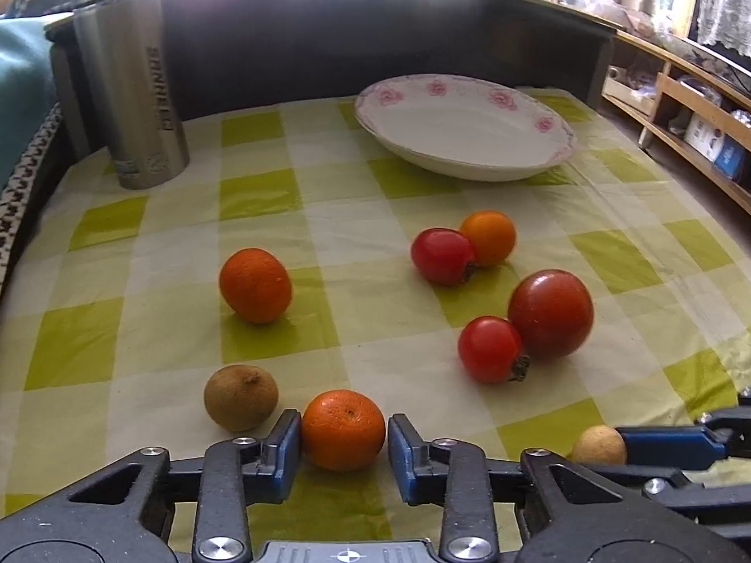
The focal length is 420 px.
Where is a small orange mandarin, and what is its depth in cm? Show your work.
Location: (344, 429)
Opposite edges: (343, 389), (343, 472)
Size in the image = 472 − 389 = 83 px
True size ≈ 2.9 cm
Depth = focal length × true size / size in the image = 420 × 2.9 / 83 = 14.7 cm
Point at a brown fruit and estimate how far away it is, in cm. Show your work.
Location: (240, 398)
Opposite edges: (222, 368), (260, 425)
Size in the image = √((260 − 222)² + (425 − 368)²) = 69 px
True size ≈ 2.7 cm
Depth = focal length × true size / size in the image = 420 × 2.7 / 69 = 16.4 cm
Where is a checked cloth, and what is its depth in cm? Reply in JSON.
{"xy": [259, 199], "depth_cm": 27.3}
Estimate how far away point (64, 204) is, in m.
0.28
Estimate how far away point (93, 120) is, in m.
0.33
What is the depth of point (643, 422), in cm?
16.5
